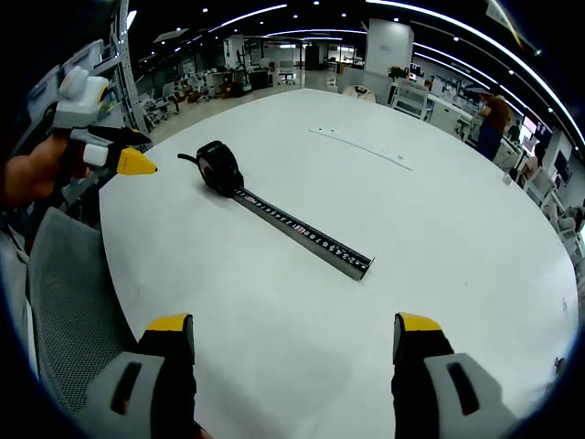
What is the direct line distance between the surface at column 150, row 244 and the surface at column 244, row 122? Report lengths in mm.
489 millimetres.

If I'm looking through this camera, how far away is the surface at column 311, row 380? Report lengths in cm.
15.0 centimetres.

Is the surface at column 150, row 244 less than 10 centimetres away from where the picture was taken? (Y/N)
N.

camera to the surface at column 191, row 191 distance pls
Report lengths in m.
0.331 metres.

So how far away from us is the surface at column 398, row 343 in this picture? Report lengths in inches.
3.1 inches.

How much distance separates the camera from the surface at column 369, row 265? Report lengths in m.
0.217 metres.

